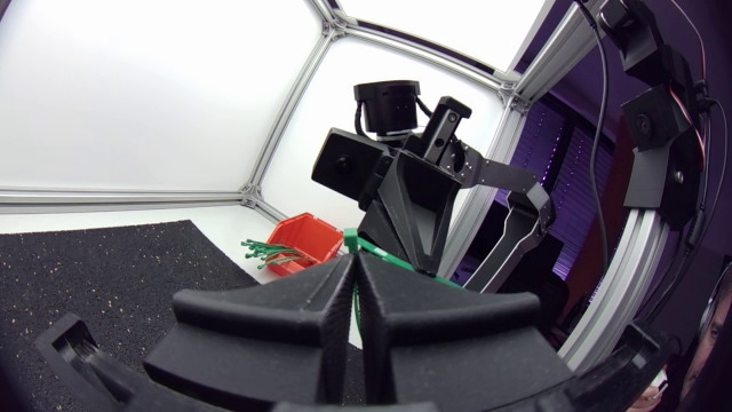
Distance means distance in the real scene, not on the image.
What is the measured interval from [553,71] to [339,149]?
2.010 feet

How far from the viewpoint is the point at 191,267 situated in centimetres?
42.0

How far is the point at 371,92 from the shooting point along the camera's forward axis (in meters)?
0.24

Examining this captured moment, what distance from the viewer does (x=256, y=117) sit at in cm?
82.4

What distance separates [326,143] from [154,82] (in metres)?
0.53

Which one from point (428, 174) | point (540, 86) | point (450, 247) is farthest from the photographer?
point (450, 247)

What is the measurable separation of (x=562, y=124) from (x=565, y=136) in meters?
0.17

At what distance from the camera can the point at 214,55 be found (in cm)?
54.1

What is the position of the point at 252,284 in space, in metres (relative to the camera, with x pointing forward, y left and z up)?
(0.487, 0.216, -0.205)

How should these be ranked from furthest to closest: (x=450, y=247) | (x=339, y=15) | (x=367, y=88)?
1. (x=339, y=15)
2. (x=450, y=247)
3. (x=367, y=88)

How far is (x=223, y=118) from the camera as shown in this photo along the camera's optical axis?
69.1 centimetres

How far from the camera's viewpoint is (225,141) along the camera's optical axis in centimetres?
74.7

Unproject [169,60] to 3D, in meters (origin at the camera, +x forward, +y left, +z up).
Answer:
(0.429, 0.424, 0.289)

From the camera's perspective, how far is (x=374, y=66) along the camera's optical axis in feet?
2.79

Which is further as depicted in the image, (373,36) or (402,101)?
(373,36)

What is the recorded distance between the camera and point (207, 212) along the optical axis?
696 millimetres

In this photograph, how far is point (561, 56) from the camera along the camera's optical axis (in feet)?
1.25

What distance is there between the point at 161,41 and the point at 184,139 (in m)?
0.28

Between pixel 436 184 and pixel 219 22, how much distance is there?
657 millimetres

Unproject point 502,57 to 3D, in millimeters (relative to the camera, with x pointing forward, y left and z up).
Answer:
(597, -427, 373)

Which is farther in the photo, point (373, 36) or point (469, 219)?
point (373, 36)

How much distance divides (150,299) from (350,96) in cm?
82.6
